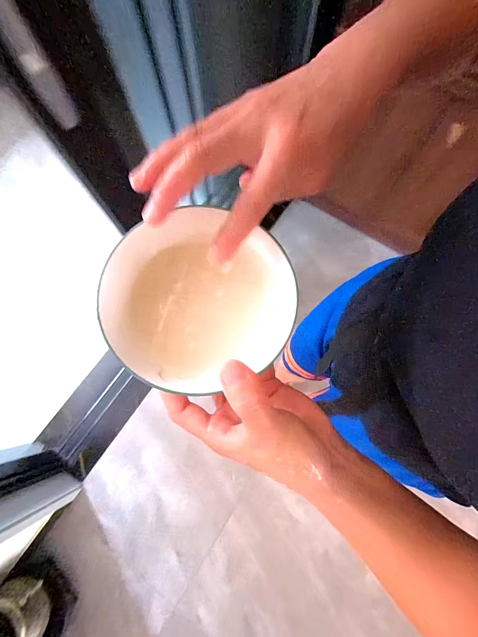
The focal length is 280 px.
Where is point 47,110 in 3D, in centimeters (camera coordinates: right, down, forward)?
(-27.7, -30.1, 40.5)

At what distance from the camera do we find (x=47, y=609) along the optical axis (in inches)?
38.26

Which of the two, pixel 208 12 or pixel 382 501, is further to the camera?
pixel 208 12

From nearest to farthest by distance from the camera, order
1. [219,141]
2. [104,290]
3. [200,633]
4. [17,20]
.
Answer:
[219,141]
[104,290]
[17,20]
[200,633]

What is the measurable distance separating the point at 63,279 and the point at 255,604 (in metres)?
1.79

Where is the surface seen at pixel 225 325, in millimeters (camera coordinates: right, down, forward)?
(-11, 6, 222)

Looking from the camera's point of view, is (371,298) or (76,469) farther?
(76,469)

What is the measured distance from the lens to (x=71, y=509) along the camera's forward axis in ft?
3.98

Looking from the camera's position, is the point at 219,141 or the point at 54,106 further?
the point at 54,106

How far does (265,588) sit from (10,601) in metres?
0.85

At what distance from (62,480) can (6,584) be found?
32.3 centimetres

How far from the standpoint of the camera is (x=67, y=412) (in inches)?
49.91

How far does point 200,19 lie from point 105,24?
25.9 cm

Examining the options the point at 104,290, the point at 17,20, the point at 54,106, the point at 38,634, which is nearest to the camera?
the point at 104,290

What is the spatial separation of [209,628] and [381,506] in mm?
1309

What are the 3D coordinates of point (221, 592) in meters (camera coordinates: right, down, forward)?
(-0.065, 1.017, 1.042)

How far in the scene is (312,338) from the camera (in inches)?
23.78

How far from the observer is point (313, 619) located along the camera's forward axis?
1018mm

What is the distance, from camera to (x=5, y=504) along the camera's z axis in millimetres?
837

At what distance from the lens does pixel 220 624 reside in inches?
40.19

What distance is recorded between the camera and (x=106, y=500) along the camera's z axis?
1.10 meters

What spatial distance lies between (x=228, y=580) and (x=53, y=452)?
0.86 metres

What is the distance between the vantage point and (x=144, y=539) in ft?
3.53
